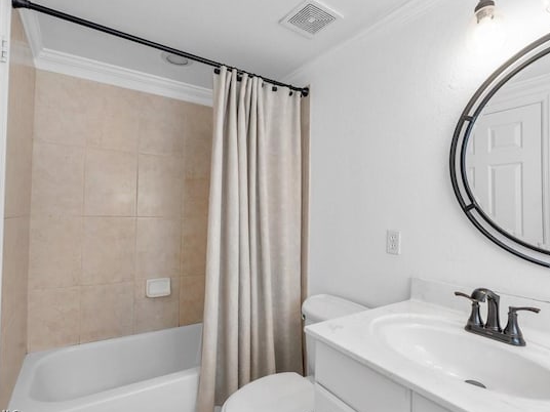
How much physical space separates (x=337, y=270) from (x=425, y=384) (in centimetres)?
111

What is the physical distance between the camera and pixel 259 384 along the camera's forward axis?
148 cm

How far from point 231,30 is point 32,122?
49.9 inches

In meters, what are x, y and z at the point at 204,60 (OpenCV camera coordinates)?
(-0.38, -0.78, 1.72)

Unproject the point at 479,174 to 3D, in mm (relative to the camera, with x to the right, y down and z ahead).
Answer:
(771, -117, 1188)

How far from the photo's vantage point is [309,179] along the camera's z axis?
2.04m

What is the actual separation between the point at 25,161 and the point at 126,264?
2.90ft

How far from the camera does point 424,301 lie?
132 centimetres

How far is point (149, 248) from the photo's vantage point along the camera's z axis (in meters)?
2.28

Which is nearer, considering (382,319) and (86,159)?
(382,319)

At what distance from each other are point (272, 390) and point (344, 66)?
1.73m

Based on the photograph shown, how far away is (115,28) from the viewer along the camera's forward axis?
1.70m

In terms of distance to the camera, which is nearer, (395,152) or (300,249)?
(395,152)

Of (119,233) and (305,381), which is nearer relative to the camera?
(305,381)

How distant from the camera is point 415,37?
1.45 m

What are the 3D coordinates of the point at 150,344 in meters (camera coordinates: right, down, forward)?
(-0.87, 0.97, 2.21)

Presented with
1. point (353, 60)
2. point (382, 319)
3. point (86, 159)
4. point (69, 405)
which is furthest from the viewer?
point (86, 159)

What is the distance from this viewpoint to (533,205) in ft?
3.46

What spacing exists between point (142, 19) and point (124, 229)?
130 cm

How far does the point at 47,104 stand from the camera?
6.46 ft

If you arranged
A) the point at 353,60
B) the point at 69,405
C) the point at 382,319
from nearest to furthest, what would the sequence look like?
the point at 382,319 → the point at 69,405 → the point at 353,60

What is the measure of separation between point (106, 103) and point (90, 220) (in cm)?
80

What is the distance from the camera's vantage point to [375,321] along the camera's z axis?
1.08m
